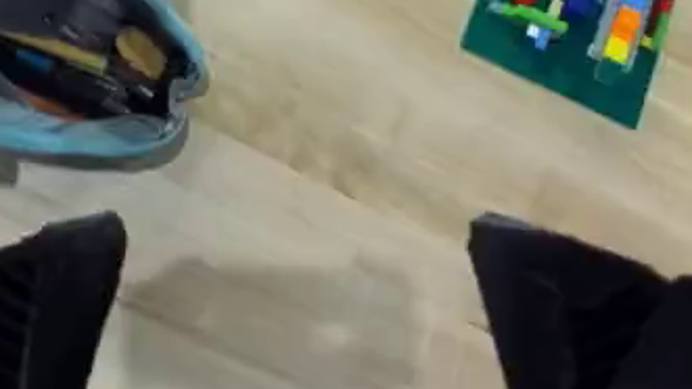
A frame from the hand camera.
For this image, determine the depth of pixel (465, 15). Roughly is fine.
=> 592 mm
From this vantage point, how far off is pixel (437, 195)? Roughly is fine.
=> 570 mm
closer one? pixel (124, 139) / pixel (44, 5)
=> pixel (44, 5)
